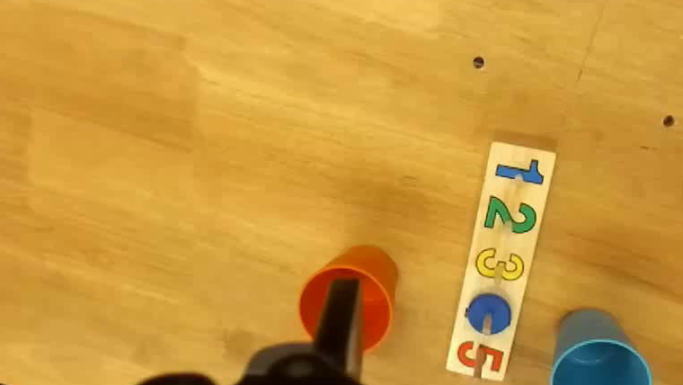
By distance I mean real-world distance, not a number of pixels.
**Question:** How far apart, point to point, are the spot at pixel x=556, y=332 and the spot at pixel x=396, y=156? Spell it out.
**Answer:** Twenty-one centimetres.

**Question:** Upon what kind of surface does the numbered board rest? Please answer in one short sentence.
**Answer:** The numbered board rests on a light wooden surface.

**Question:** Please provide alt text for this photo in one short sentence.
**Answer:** A wooden board with colorful numbers and a blue piece lies between an orange cup and a blue cup on a wooden surface, with part of a gripper in view.

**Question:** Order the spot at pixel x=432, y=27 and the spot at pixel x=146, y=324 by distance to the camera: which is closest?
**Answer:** The spot at pixel x=432, y=27.

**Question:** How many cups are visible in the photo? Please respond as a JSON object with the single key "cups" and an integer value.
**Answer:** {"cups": 2}

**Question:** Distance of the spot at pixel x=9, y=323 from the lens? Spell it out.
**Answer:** Seventy-one centimetres.

